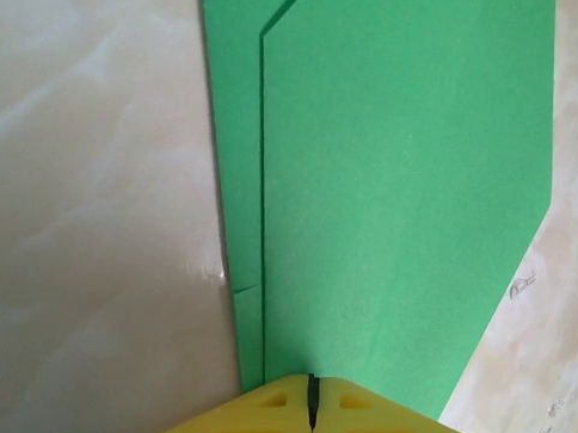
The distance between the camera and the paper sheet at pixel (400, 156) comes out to 3.7 in.
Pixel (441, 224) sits 4.2 in from the camera.
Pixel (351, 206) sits 3.5 in from the camera.
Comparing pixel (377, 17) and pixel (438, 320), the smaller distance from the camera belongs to pixel (377, 17).
